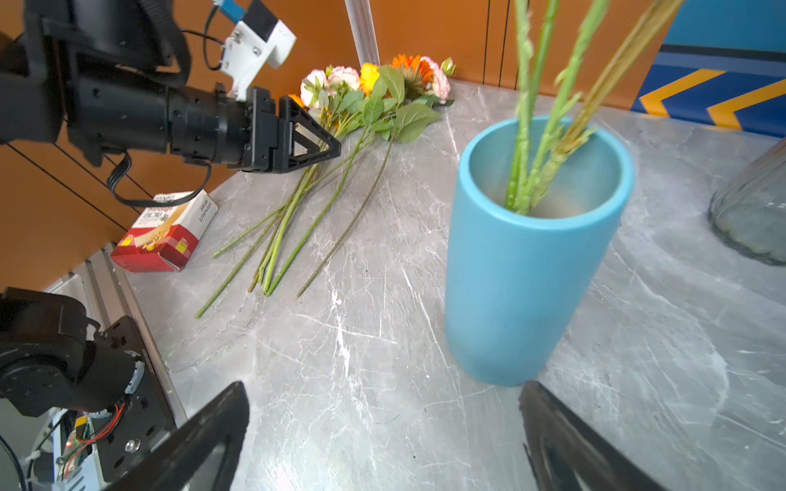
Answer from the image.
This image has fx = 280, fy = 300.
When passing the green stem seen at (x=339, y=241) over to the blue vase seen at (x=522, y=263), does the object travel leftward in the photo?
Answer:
No.
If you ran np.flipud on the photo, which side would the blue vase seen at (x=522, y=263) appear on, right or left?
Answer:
Right.
